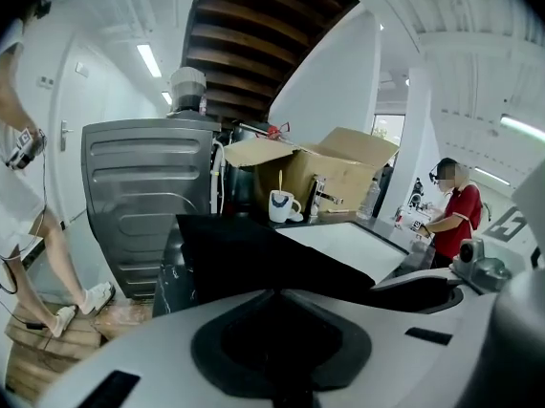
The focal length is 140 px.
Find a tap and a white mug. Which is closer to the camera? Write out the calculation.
Tap: at (318, 181), depth ≈ 54.0 cm
White mug: at (280, 200), depth ≈ 43.7 cm
Comparison: 43.7 < 54.0
Closer to the camera: white mug
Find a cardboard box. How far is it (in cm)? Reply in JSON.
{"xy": [349, 157], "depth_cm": 88.4}
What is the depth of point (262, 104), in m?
1.874
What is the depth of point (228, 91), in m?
1.556
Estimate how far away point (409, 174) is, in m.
1.257
